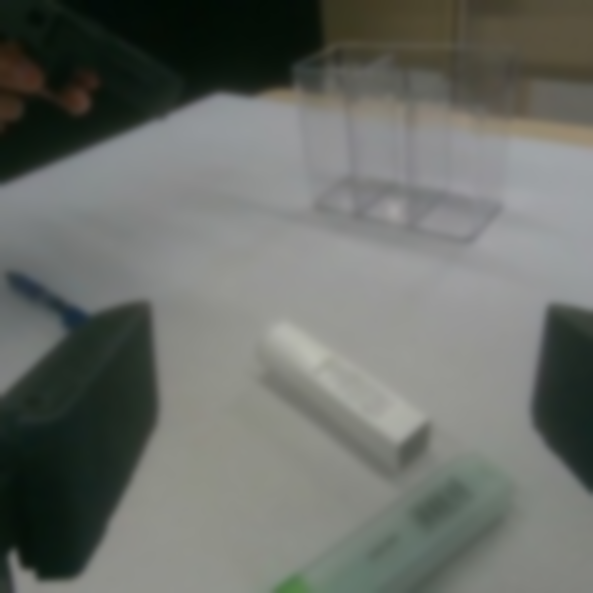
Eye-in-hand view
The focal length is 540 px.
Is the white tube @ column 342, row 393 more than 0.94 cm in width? yes
